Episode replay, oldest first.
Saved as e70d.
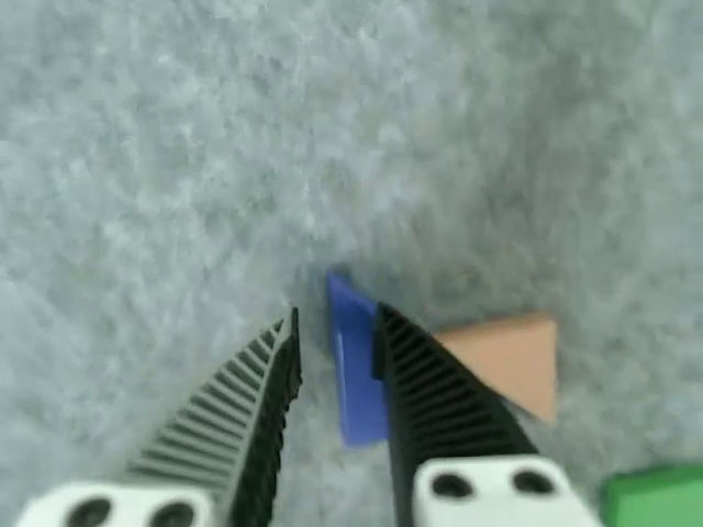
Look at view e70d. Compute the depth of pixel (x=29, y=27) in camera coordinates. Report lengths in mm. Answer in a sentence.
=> The distance from the camera to pixel (x=29, y=27) is 108 millimeters.
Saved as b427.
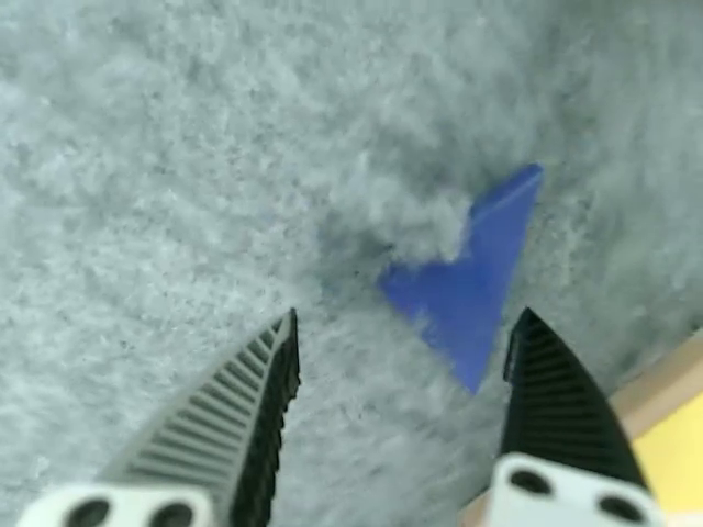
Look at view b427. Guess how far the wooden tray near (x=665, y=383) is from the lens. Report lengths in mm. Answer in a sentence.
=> The camera depth at the wooden tray near (x=665, y=383) is 151 millimeters.
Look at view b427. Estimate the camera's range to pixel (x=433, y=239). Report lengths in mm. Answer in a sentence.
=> The distance between the lens and pixel (x=433, y=239) is 134 millimeters.
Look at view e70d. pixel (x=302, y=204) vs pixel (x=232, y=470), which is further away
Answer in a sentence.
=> Of pixel (x=302, y=204) and pixel (x=232, y=470), the more remote from the camera is pixel (x=302, y=204).
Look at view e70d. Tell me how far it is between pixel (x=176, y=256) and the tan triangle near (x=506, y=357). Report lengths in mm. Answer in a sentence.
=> The direct distance between pixel (x=176, y=256) and the tan triangle near (x=506, y=357) works out to 90 millimeters.
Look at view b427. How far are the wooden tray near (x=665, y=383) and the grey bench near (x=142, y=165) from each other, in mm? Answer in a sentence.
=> The direct distance between the wooden tray near (x=665, y=383) and the grey bench near (x=142, y=165) works out to 161 millimeters.
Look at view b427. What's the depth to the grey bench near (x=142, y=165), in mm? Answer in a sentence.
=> Looking through the camera, the grey bench near (x=142, y=165) is about 124 millimeters away.
